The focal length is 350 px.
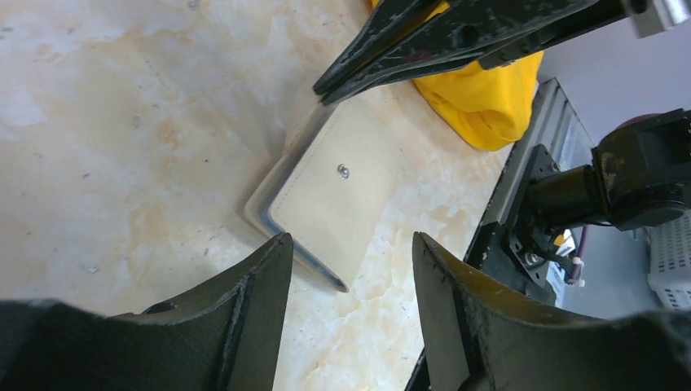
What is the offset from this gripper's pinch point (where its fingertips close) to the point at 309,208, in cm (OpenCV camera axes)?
(-2.3, -1.2, 4.4)

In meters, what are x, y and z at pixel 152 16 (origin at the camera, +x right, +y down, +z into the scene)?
(-0.108, -0.097, 0.189)

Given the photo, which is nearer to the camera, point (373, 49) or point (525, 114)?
point (373, 49)

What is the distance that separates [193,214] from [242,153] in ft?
0.149

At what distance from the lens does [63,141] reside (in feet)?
0.489

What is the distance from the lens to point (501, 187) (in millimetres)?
387

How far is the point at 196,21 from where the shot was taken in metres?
0.205

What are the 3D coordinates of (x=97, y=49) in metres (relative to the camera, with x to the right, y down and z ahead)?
(-0.122, -0.071, 0.168)

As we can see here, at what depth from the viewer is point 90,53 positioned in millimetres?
165

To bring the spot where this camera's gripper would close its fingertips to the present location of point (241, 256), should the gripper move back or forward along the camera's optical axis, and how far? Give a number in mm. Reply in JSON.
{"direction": "forward", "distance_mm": 35}

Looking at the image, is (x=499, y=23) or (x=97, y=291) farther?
(x=97, y=291)

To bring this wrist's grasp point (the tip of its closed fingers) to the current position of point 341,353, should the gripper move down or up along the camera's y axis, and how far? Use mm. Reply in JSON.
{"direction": "down", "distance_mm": 73}

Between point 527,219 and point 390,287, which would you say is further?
point 527,219

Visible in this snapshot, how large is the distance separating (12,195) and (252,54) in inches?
5.65

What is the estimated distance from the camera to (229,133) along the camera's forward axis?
199mm

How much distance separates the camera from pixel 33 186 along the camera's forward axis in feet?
0.456

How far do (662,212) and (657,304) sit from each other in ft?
1.415

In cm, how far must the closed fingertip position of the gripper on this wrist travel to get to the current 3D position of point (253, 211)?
6.8

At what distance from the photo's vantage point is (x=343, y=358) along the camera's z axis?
205 millimetres

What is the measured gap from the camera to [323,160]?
0.667ft

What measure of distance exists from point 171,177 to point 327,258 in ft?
0.297

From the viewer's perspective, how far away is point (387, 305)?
9.28 inches

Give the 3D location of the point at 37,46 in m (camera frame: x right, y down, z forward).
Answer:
(-0.138, -0.066, 0.153)

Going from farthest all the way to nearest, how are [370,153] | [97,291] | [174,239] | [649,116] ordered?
[649,116] → [370,153] → [174,239] → [97,291]

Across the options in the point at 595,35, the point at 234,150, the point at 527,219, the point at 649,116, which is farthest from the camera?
the point at 595,35

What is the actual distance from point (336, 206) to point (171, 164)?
90 mm
